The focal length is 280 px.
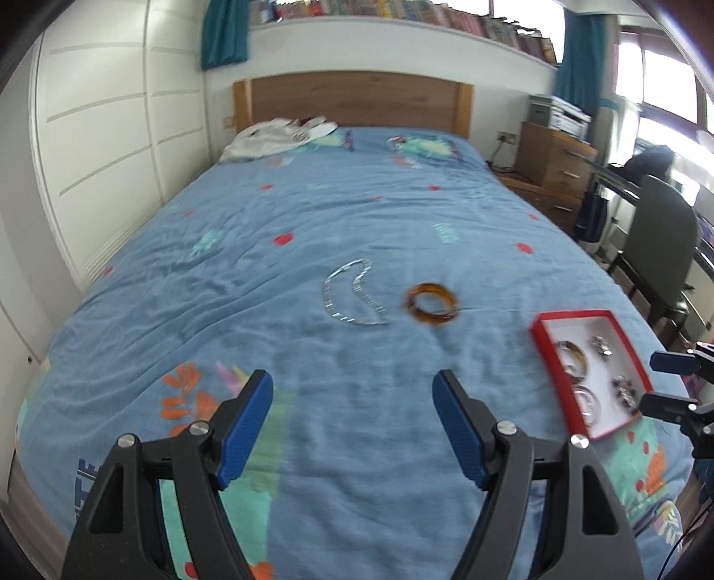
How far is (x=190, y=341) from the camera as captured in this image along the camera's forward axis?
333mm

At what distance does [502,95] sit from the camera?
1314mm

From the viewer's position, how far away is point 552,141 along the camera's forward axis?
117.6 centimetres

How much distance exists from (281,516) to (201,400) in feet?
0.54

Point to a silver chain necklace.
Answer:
[353,297]

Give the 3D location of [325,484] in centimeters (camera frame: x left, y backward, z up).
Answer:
(2.7, -21.9, -17.6)

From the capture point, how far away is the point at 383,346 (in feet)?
1.11

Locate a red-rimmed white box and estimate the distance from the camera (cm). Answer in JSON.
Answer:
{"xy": [540, 344], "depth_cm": 32.6}

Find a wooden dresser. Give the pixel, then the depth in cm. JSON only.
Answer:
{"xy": [554, 163], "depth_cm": 127.1}

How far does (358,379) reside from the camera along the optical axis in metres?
0.31

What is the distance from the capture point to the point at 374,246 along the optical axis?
0.51 metres

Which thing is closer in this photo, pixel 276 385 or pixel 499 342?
pixel 276 385

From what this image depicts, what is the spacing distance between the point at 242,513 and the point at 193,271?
16.40 inches

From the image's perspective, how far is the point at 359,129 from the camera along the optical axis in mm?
1297

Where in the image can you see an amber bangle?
(433, 304)

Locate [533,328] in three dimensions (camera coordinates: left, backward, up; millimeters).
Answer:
(-270, -349, -43)

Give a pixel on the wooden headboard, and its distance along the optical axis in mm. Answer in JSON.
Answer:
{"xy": [353, 98], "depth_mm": 1384}

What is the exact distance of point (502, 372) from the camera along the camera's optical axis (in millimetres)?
304

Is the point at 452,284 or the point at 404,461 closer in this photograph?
the point at 404,461

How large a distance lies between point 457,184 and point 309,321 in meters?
0.83

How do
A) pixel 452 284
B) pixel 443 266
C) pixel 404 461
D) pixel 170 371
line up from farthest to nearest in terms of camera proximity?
pixel 443 266
pixel 452 284
pixel 170 371
pixel 404 461

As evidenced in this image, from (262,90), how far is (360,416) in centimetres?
190.9

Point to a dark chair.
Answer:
(661, 241)
